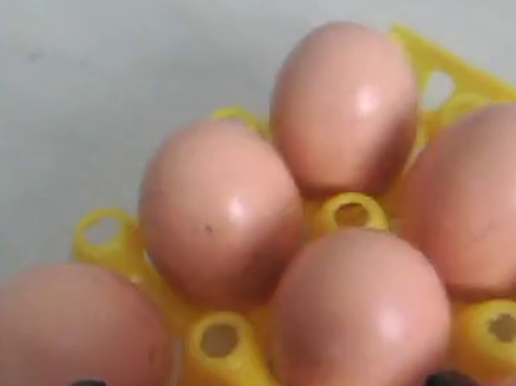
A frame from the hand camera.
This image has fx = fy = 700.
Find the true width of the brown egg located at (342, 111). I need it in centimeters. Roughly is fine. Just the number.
4
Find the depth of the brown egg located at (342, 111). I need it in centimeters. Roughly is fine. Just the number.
18
